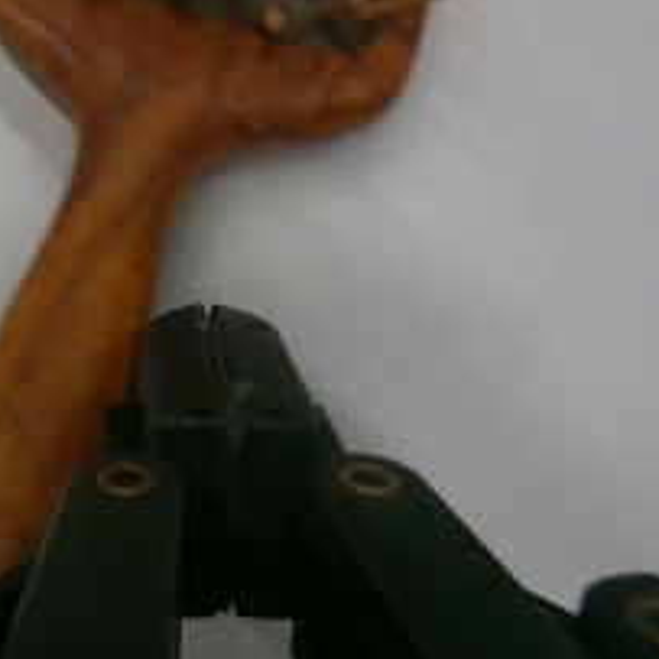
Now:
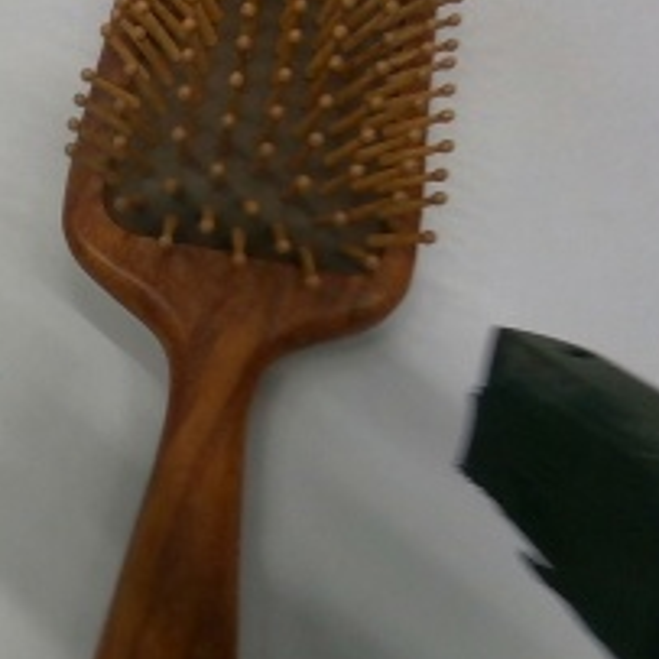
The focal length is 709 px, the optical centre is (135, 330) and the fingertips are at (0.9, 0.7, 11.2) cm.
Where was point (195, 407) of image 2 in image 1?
[100, 182]
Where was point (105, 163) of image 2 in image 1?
out of view
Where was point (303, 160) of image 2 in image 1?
out of view
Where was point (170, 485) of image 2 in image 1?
[51, 272]
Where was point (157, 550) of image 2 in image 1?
[17, 352]
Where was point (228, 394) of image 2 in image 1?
[148, 171]
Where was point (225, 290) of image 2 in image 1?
[160, 50]
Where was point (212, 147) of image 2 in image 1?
out of view
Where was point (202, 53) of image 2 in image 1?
out of view
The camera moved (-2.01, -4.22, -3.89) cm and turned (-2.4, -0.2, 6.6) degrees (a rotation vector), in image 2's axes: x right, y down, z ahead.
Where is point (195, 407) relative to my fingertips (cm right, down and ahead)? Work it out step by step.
Same point in image 1: (100, 182)
Lens distortion: small
With the camera's turn undone = (100, 182) rotated by (2.4, 0.2, -6.6) degrees = (83, 156)
Parallax in y = 156 - 407 = -251 px
Pixels from centre = 156 - 330 = -174 px
Depth = (focal length · move down - pixels from centre · move ahead) / parallax = (709 · (-4.22) - (-174) · (-3.89)) / (-251) = (-2991.98 - 676.86) / (-251) = -3668.84 / (-251) = 14.6 cm
Right of the camera = (x - centre x) · depth / focal length = (195 - 135) · 14.6 / 709 = 1.2 cm
Down from the camera = (y - centre y) · depth / focal length = (407 - 330) · 14.6 / 709 = 1.6 cm
From the fingertips = (right, down, depth) - fingertips = (1.2, 1.6, 14.6) - (0.9, 0.7, 11.2) = (0.3, 0.9, 3.4) cm
Would closing now pinch that exact spot? no
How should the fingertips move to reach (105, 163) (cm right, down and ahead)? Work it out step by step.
Same point in image 1: out of view, so can't triangulate
Depth by eye ≈ 15.4 cm
Right of the camera = (x - centre x) · depth / focal length = (105 - 135) · 15.4 / 709 = -0.7 cm
Down from the camera = (y - centre y) · depth / focal length = (163 - 330) · 15.4 / 709 = -3.6 cm
From the fingertips = (right, down, depth) - fingertips = (-0.7, -3.6, 15.4) - (0.9, 0.7, 11.2) = (-1.6, -4.3, 4.2) cm
Would closing now pinch that exact spot? no
